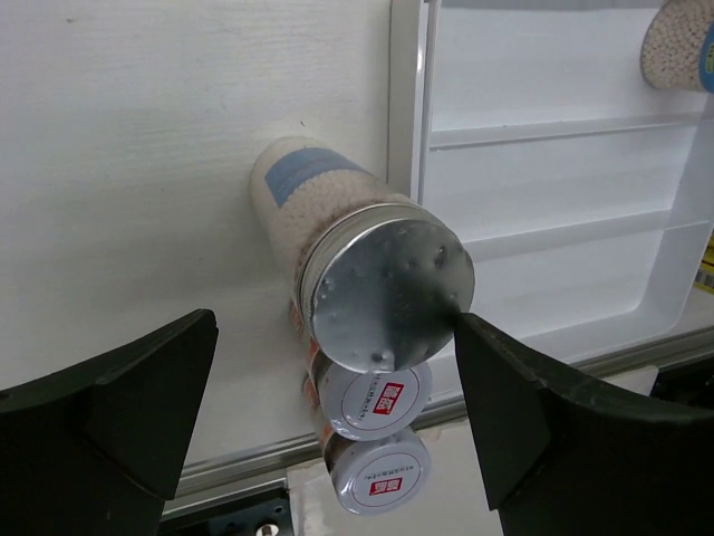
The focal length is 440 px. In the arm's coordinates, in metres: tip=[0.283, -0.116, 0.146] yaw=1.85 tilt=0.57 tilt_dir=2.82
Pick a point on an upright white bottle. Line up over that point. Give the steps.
Upright white bottle: pixel (379, 293)
Where the gripper would land: (332, 321)
Gap right in the image ≈ 0.011 m
Gap up in the image ≈ 0.016 m
Image right, in the arm's axes = (cos(yaw), sin(yaw)) = (cos(1.85), sin(1.85)) = (-0.276, 0.961)
Image up, in the arm's axes = (-sin(yaw), cos(yaw)) = (-0.961, -0.276)
Move = gap right * image right + gap up * image up = 0.011 * (-0.276, 0.961) + 0.016 * (-0.961, -0.276) = (-0.018, 0.006) m
Target = tip + move = (0.283, -0.116) + (-0.018, 0.006) = (0.265, -0.110) m
Length of the move = sqrt((-0.018)^2 + 0.006^2) = 0.019 m
Lined up before the move (within 0.02 m)? 0.019 < 0.02, so yes
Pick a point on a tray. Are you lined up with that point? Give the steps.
Tray: pixel (536, 190)
Where the gripper would land: (332, 321)
Gap right in the image ≈ 0.195 m
Gap up in the image ≈ 0.001 m
Image right, in the arm's axes = (cos(yaw), sin(yaw)) = (cos(1.85), sin(1.85)) = (-0.276, 0.961)
Image up, in the arm's axes = (-sin(yaw), cos(yaw)) = (-0.961, -0.276)
Move = gap right * image right + gap up * image up = 0.195 * (-0.276, 0.961) + 0.001 * (-0.961, -0.276) = (-0.055, 0.187) m
Target = tip + move = (0.283, -0.116) + (-0.055, 0.187) = (0.228, 0.071) m
Length of the move = sqrt((-0.055)^2 + 0.187^2) = 0.195 m
Lined up (within 0.02 m)? 0.195 >= 0.02, so no
